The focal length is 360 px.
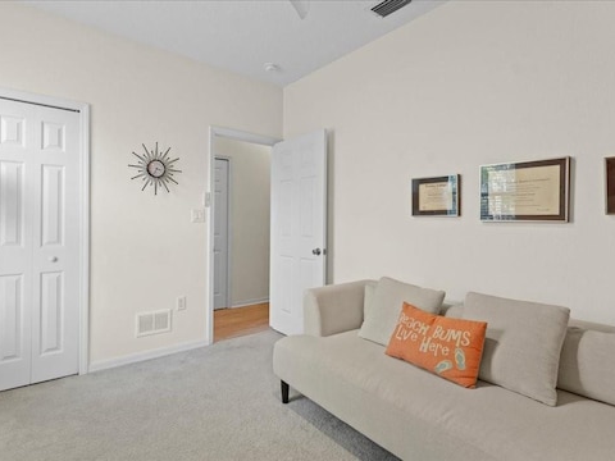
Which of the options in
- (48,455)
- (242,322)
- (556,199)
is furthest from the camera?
(242,322)

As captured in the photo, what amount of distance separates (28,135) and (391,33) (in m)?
2.86

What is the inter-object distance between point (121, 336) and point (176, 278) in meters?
0.66

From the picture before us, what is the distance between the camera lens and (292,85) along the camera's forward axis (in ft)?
12.7

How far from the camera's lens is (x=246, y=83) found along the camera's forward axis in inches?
145

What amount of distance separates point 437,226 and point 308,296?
1.06 m

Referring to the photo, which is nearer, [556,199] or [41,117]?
[556,199]

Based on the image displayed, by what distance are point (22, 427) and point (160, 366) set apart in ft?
3.36

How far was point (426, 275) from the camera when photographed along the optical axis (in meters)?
2.71

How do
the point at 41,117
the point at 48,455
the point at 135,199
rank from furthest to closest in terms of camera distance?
the point at 135,199, the point at 41,117, the point at 48,455

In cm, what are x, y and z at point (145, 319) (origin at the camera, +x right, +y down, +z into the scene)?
(-143, 78, 304)

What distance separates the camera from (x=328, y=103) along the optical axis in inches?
137

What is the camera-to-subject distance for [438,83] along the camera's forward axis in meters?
2.62

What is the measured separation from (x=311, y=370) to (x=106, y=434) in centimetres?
122

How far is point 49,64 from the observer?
2.53 metres

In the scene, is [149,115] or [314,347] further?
[149,115]

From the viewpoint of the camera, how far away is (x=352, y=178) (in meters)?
3.27

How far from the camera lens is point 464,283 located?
2.49 m

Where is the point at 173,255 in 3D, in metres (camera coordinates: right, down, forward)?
(-1.24, 0.23, 3.21)

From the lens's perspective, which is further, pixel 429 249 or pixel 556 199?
pixel 429 249

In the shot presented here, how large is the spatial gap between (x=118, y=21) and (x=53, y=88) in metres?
0.72

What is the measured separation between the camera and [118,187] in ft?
9.42

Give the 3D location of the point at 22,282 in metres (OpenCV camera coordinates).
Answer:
(-2.07, 0.37, 2.43)
